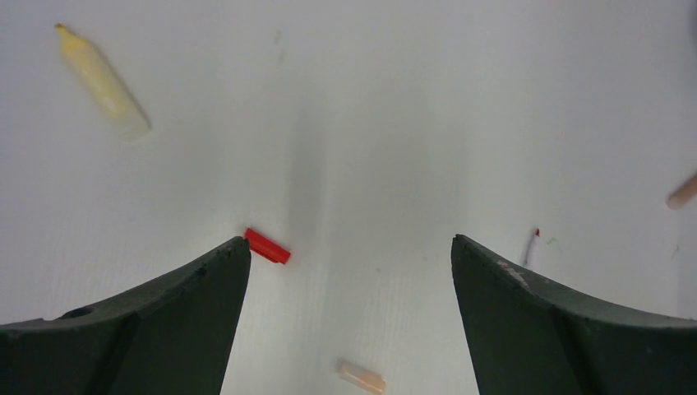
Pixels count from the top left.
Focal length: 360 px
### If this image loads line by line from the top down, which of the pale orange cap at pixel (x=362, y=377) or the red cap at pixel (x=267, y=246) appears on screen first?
the red cap

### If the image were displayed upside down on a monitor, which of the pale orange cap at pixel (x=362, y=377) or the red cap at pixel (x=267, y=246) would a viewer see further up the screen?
the pale orange cap

